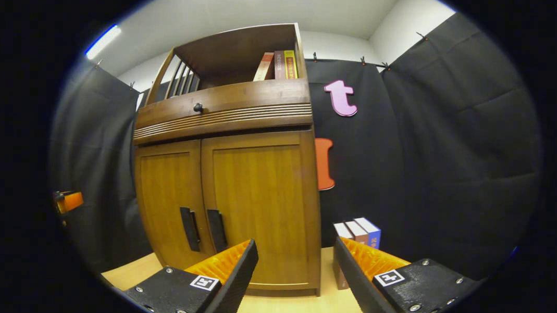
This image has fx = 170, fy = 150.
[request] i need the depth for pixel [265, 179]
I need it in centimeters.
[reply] About 39.1 cm.
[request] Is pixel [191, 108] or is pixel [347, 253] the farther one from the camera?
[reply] Pixel [191, 108].
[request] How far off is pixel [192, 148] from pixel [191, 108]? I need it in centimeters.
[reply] About 12.9 cm.
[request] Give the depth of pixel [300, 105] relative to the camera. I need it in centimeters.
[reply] About 39.5 cm.
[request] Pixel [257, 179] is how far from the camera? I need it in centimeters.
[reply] About 39.3 cm.
